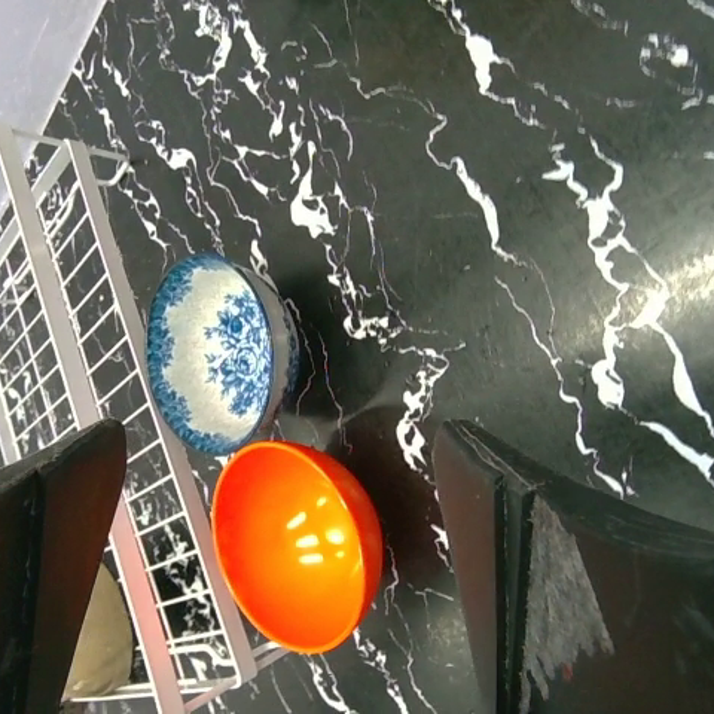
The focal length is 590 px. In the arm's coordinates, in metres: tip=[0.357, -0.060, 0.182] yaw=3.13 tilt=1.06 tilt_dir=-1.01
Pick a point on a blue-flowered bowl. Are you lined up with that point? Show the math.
Blue-flowered bowl: pixel (223, 338)
Where the gripper would land if lowered vertically: (531, 384)
Error right in the picture ≈ -0.202 m
Error up in the picture ≈ 0.019 m
Picture right, in the arm's axes = (cos(yaw), sin(yaw)) = (cos(3.13), sin(3.13)) = (-1.000, 0.012)
Picture up, in the arm's axes = (-sin(yaw), cos(yaw)) = (-0.012, -1.000)
Move = error right * picture right + error up * picture up = -0.202 * (-1.000, 0.012) + 0.019 * (-0.012, -1.000) = (0.202, -0.021) m
Target = tip + move = (0.357, -0.060) + (0.202, -0.021) = (0.559, -0.081) m
Distance to move = sqrt(0.202^2 + (-0.021)^2) = 0.203 m
Lined up (within 0.02 m)? 0.203 >= 0.02, so no
